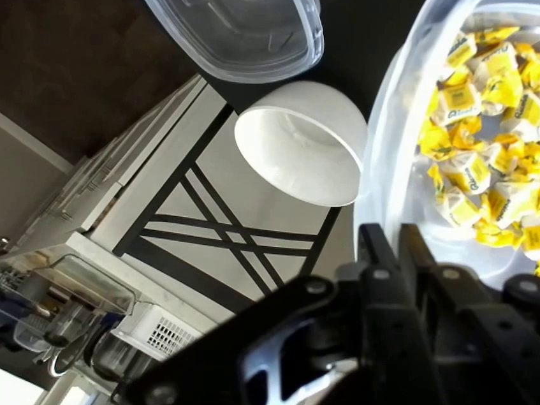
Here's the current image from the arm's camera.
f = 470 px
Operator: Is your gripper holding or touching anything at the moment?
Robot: It seems to be at the rim of the clear tub, but I can't tell if it's touching it
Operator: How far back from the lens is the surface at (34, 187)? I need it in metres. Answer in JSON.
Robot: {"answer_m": 3.25}
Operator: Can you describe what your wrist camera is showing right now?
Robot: I'm looking at a kitchen scene that appears turned on its side, with a white bowl, a clear plastic container and a larger clear tub of yellow and white wrapped sweets. Behind them are a chair with a dark crossed back, pale drawers and a counter with dishes on it. My dark gripper is at the bottom of the view.
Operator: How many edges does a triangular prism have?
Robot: Nine edges
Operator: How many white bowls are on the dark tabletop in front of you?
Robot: One
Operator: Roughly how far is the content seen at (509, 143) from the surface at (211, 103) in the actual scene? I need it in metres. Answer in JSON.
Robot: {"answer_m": 1.25}
